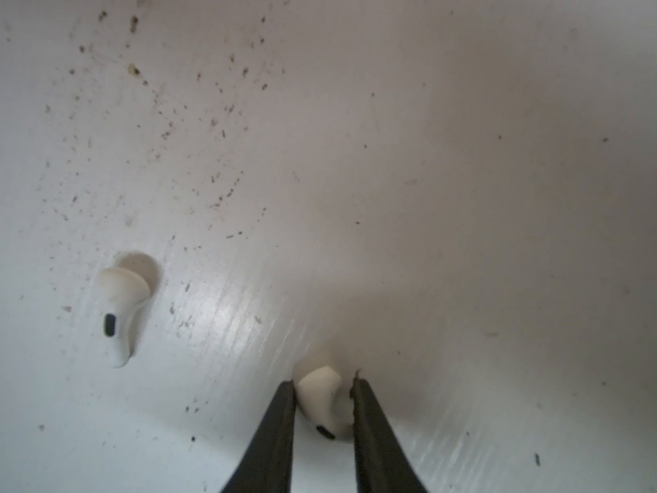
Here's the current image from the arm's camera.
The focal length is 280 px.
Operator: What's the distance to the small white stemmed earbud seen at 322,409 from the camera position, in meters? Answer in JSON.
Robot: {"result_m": 0.097}
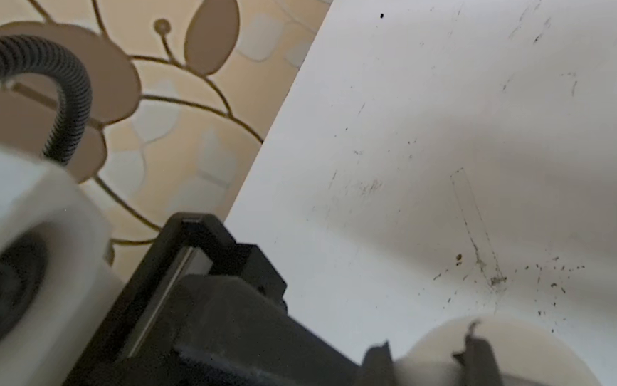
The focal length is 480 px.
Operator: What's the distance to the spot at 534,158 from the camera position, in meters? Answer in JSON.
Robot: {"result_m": 0.292}
